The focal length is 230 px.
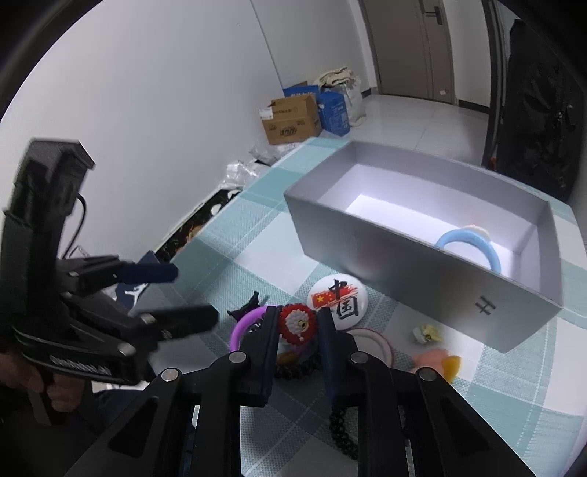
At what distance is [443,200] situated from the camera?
0.527ft

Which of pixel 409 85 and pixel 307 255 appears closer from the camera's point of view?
pixel 307 255

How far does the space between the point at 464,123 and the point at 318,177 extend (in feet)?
6.168

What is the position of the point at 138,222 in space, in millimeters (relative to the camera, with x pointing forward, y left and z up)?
(785, 689, 136)

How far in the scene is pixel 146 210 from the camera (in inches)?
31.53

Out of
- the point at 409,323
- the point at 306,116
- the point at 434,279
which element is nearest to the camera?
the point at 434,279

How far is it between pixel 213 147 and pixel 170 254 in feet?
1.772

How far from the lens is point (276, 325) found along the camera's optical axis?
0.099 meters

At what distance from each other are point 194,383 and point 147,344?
43mm

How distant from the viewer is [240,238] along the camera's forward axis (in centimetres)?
22.6

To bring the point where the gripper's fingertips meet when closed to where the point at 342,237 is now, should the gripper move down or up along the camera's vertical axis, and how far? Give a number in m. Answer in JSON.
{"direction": "up", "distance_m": 0.047}

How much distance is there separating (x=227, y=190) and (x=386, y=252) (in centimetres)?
107.3

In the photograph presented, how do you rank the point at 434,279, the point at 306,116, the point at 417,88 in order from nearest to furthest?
the point at 434,279, the point at 306,116, the point at 417,88

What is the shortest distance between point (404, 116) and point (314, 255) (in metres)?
1.778

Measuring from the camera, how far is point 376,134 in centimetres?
122.7

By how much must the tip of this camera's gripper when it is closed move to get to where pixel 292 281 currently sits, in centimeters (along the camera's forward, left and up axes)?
(4.9, 0.6, 1.5)

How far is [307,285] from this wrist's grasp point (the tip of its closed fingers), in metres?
0.045

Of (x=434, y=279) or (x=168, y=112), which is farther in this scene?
(x=168, y=112)

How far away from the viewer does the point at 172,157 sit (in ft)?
2.646

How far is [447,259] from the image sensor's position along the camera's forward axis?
8.9 centimetres

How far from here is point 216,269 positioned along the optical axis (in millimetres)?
206

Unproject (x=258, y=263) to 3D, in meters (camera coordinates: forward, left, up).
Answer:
(0.198, 0.036, -0.008)

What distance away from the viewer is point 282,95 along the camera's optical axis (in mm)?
1116

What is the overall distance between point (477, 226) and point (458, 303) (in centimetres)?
8.9

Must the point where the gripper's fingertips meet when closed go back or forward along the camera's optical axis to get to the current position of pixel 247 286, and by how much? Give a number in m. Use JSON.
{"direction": "forward", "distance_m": 0.056}

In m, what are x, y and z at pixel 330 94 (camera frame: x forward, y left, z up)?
(1.091, -0.189, 0.953)
